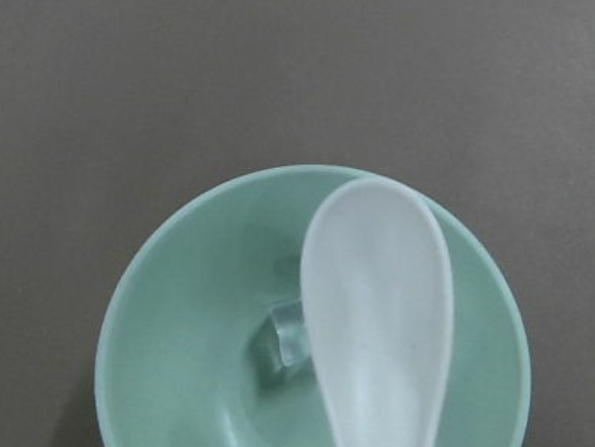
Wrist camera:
* **pixel of the spoon:** x=376, y=360
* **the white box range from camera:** No white box visible.
* **front-most of the bowl near x=145, y=372, the point at x=6, y=29:** The bowl near x=145, y=372.
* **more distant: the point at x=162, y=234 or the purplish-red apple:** Not visible.
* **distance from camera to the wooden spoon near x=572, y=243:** Can't see any wooden spoon.
* **the point at x=281, y=150 ↔ the point at x=156, y=132 distance:** 0.056 meters.
